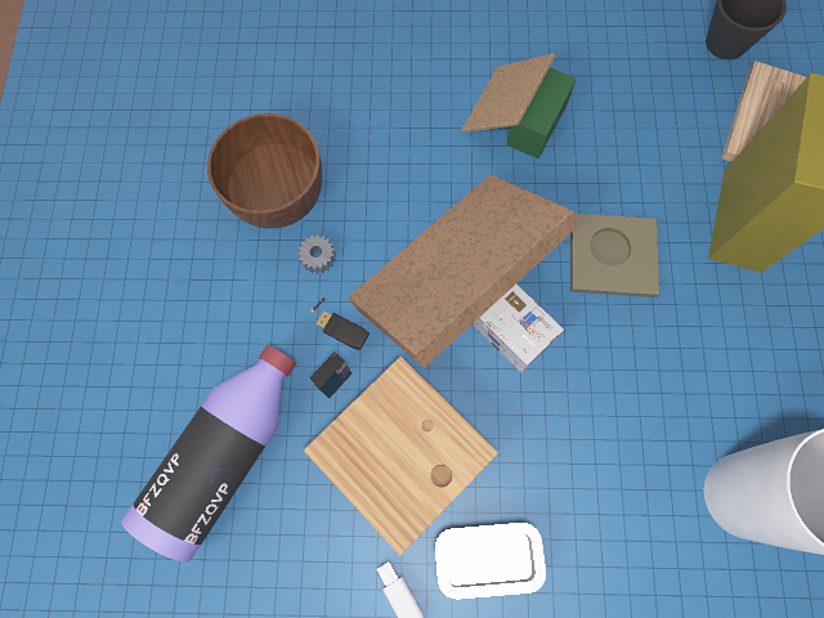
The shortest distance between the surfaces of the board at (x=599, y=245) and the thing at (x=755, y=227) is 1.9 inches.
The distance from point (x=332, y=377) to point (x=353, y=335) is 2.4 inches.
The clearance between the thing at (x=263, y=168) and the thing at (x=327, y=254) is 0.9 inches.
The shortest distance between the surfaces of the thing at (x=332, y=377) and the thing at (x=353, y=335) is 0.7 inches.
